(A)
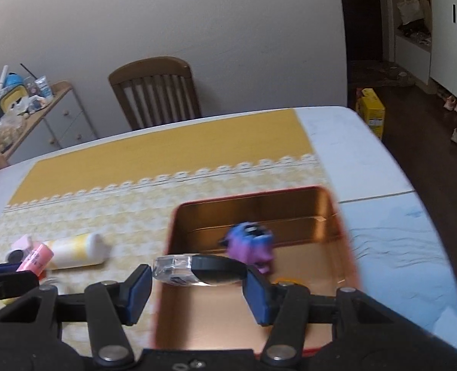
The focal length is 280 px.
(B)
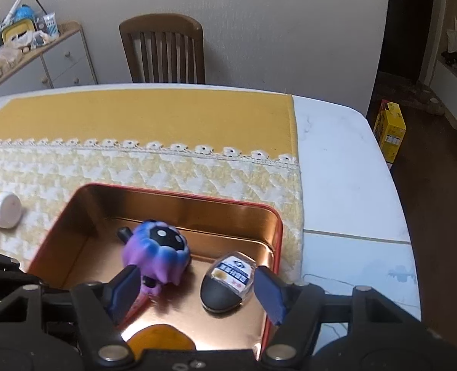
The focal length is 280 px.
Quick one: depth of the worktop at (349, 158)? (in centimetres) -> 35.5 cm
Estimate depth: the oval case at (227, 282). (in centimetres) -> 21.1 cm
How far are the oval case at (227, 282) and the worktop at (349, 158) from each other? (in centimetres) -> 24.4 cm
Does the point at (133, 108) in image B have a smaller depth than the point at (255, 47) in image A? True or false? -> true
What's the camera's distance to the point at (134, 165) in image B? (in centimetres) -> 34.6 cm
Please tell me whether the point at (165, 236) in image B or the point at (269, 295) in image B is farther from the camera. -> the point at (165, 236) in image B
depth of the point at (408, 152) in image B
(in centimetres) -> 154.7 cm
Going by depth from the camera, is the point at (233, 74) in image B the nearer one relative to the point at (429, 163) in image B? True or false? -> true
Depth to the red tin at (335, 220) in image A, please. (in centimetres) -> 28.3 cm
